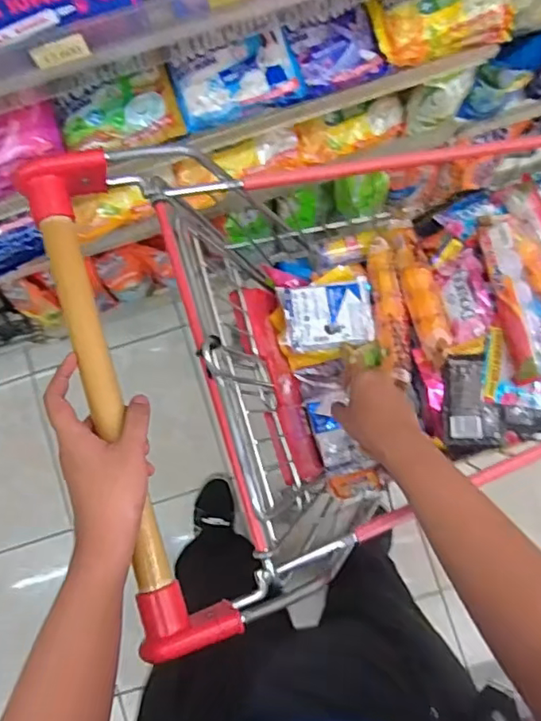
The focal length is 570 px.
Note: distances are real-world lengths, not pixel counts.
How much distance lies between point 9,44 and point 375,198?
2.586 feet

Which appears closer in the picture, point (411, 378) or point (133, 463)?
point (133, 463)

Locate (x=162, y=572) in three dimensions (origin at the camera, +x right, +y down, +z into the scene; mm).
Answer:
(-88, 173, 456)

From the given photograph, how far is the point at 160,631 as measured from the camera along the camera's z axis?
435 millimetres

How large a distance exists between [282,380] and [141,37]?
42.1 cm

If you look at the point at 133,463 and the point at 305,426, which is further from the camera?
the point at 305,426

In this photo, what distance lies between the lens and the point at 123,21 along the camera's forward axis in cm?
55.2

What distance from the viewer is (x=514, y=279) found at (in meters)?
0.67

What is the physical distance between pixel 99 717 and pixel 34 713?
4.6cm

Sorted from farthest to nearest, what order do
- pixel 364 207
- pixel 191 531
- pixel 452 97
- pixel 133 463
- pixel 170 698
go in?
pixel 191 531
pixel 364 207
pixel 452 97
pixel 170 698
pixel 133 463

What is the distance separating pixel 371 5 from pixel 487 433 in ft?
1.87

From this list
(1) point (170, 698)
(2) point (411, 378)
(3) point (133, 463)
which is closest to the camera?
(3) point (133, 463)

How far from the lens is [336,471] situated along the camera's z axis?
785 mm

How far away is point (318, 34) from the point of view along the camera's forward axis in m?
0.77

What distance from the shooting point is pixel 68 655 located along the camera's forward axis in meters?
0.36

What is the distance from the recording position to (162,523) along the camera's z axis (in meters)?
1.36

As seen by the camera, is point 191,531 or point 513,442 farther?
point 191,531

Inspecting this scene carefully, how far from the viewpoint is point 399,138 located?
3.236ft

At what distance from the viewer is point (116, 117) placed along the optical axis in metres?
0.74

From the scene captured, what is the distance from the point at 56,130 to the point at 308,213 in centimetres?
54.6

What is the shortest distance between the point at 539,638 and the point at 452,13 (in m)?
0.73

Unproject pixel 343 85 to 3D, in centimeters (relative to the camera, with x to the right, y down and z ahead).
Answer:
(9.9, -37.0, 77.2)

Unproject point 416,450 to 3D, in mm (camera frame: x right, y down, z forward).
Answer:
(131, 81, 504)
